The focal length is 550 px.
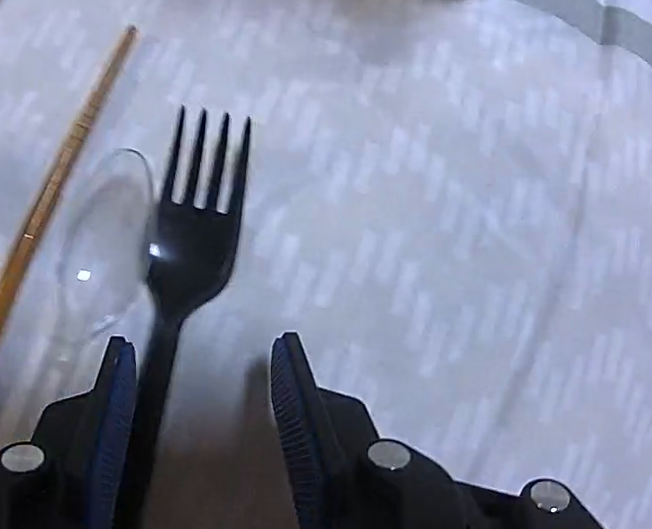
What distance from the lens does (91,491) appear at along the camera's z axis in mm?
70

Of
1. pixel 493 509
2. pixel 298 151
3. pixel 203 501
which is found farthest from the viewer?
pixel 298 151

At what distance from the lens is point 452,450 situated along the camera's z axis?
14.8cm

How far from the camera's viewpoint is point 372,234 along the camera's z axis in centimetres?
15.7

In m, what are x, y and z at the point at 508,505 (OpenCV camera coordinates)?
(0.030, 0.037, 0.076)

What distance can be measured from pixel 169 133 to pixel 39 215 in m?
0.047

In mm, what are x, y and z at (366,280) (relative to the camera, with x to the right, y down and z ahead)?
(11, 5, 155)

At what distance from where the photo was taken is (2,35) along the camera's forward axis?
0.517ft

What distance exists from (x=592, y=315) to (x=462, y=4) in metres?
0.114

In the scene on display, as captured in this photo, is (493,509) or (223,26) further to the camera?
(223,26)

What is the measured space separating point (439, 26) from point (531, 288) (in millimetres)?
92

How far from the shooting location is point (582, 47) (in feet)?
0.595

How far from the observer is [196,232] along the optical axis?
151mm

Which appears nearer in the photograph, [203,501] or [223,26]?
[203,501]

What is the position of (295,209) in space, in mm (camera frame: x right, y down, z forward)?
(-9, -16, 156)

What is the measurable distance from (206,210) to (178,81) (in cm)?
4.4

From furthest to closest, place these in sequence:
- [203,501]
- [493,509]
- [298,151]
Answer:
[298,151]
[203,501]
[493,509]

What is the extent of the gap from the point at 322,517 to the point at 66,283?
0.354 ft

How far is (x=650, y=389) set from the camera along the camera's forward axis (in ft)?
0.519

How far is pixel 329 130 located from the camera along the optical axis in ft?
0.533

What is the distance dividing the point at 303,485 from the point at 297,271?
75 millimetres

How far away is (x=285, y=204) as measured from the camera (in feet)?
0.513
